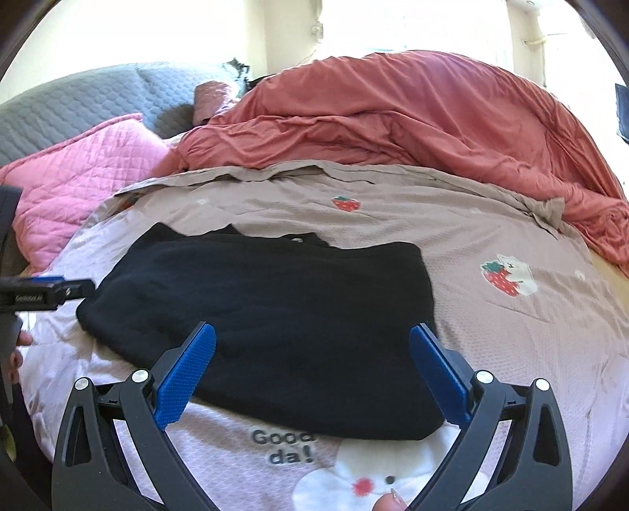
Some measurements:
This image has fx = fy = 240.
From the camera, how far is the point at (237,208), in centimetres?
Roughly 44.2 cm from the viewpoint.
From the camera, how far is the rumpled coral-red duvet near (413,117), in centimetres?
Roughly 50.4 cm from the viewpoint.
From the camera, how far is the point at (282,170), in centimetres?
Roughly 54.4 cm from the viewpoint.
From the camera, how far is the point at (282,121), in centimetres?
Roughly 57.2 cm from the viewpoint.
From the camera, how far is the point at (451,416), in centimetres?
Roughly 6.1 cm from the viewpoint.
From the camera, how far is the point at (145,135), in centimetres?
Roughly 64.1 cm from the viewpoint.
